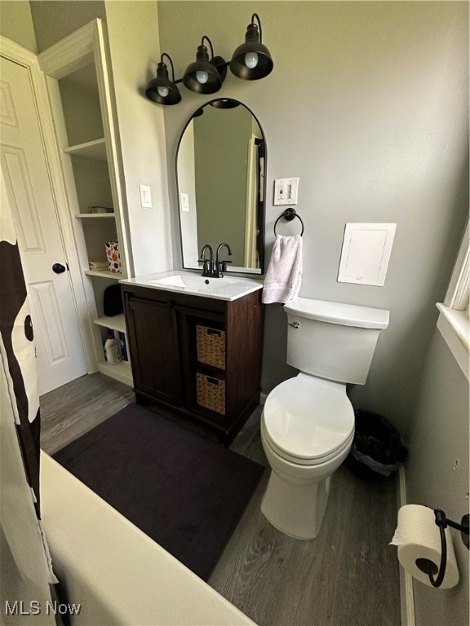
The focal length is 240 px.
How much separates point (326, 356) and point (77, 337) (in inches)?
75.3

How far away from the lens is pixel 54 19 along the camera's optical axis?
1355 millimetres

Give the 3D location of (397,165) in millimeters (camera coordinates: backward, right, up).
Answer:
(-1098, 739, 669)

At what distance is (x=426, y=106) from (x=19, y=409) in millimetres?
1664

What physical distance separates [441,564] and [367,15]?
1.90 meters

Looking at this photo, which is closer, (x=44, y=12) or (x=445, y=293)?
(x=445, y=293)

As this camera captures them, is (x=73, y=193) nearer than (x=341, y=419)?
No

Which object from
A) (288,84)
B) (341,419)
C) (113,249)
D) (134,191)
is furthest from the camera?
(113,249)

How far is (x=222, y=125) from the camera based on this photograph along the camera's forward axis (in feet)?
4.82

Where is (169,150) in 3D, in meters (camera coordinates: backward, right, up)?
(-1.65, -0.45, 1.11)

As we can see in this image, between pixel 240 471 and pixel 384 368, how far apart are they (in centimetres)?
96

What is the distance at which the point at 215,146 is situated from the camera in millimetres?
1534

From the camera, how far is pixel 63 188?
1704mm

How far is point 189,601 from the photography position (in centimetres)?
48

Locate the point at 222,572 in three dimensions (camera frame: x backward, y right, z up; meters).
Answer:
(-0.91, -0.05, -0.98)

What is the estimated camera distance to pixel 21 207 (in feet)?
5.06

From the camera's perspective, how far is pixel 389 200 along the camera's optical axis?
1.14 m

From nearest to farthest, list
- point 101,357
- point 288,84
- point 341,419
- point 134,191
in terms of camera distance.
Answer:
point 341,419 → point 288,84 → point 134,191 → point 101,357

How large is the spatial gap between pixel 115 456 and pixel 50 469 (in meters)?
0.76

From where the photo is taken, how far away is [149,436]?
1490mm

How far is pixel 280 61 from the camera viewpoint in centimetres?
121

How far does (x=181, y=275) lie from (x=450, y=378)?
5.06ft

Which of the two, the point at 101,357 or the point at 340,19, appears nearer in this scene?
the point at 340,19
